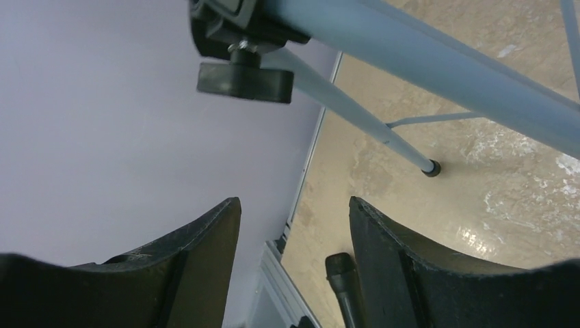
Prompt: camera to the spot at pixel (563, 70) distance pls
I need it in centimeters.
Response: That's 25.7 cm.

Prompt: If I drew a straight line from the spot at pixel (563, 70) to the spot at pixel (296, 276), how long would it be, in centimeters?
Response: It's about 52.4 cm.

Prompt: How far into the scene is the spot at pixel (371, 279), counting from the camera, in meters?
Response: About 0.103 m.

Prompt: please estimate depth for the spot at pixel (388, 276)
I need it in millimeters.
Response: That's 84 mm.

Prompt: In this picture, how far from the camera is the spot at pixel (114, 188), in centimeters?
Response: About 46.9 cm from the camera.

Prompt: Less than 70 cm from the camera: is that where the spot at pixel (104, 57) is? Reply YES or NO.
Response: YES

